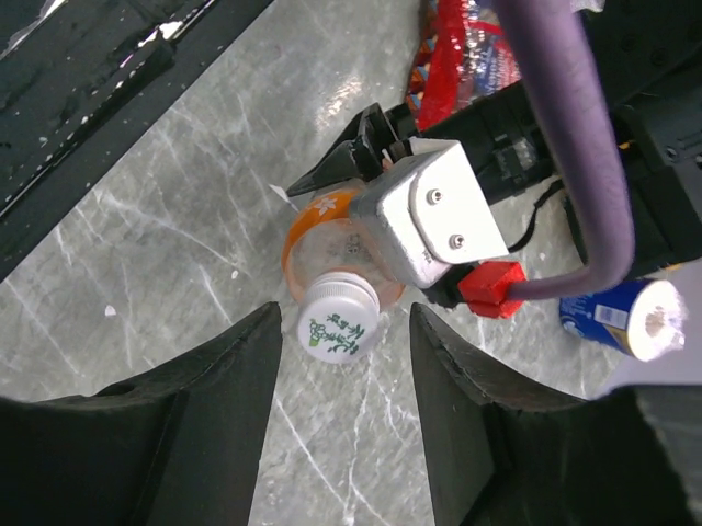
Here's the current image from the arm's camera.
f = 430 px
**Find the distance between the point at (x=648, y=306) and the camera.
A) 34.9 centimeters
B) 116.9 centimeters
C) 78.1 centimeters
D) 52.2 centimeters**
D

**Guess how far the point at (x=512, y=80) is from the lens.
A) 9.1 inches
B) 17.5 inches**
B

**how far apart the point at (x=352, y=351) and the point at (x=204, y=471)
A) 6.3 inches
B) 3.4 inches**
B

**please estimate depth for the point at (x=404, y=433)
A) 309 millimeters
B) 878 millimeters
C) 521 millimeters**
C

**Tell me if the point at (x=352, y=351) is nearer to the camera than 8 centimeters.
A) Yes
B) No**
B

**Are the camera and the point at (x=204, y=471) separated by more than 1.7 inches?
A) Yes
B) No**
A

